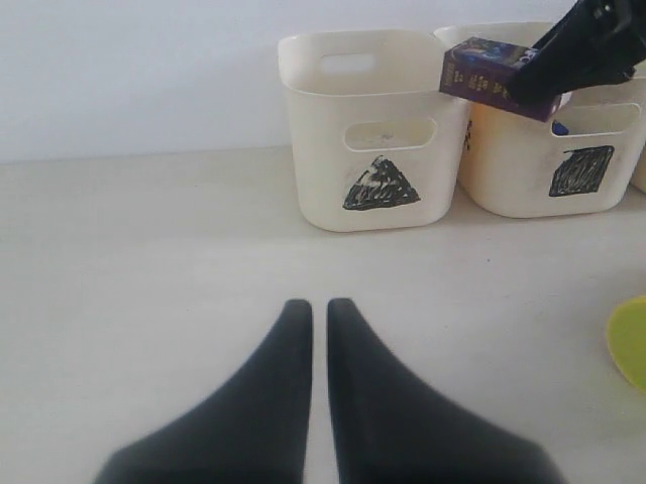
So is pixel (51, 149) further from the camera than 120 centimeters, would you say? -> Nope
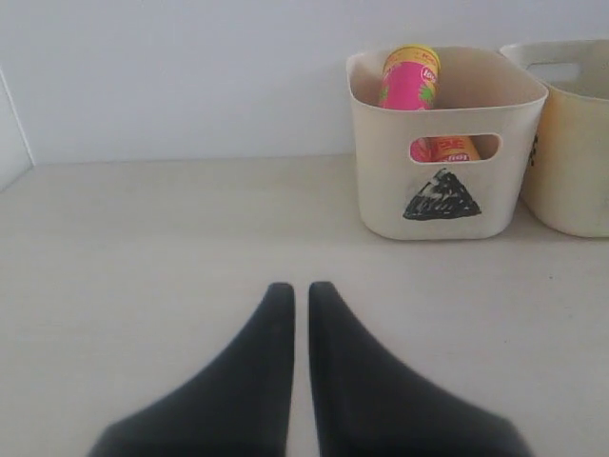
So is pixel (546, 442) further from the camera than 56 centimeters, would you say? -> Nope
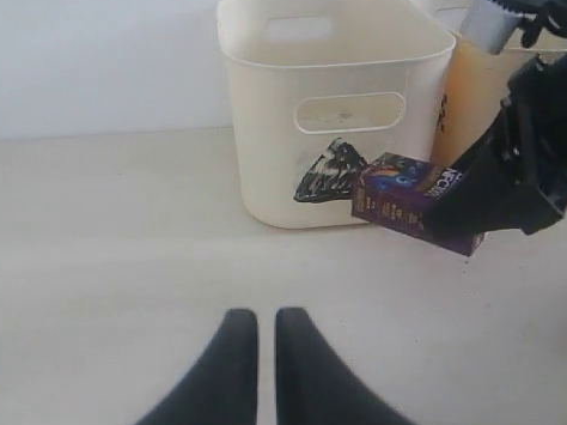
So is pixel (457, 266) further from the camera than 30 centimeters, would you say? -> Yep
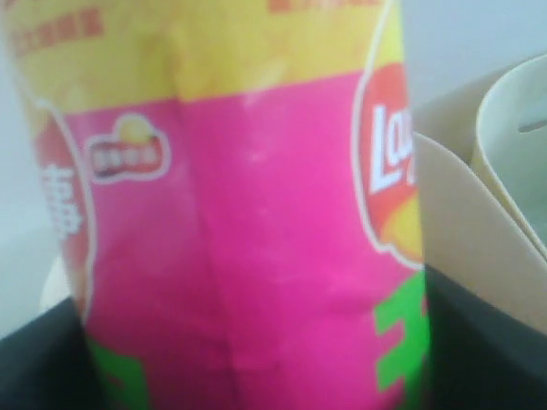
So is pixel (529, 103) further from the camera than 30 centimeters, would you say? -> Nope
